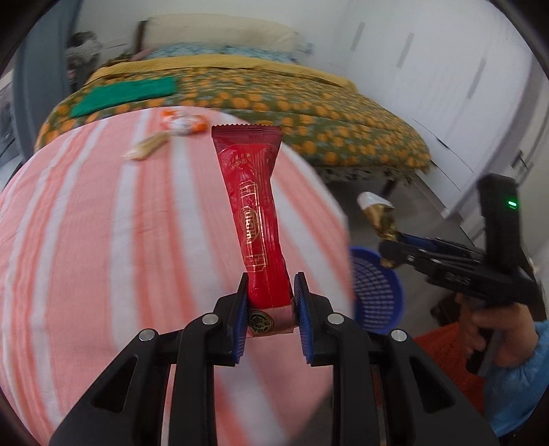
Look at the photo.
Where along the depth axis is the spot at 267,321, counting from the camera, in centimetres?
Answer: 9.8
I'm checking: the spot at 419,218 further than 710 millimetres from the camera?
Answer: Yes.
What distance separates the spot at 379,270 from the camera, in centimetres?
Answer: 57.2
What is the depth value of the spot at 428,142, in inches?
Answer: 54.9
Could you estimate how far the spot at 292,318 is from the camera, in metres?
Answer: 0.098
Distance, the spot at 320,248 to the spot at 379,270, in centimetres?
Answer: 44.1
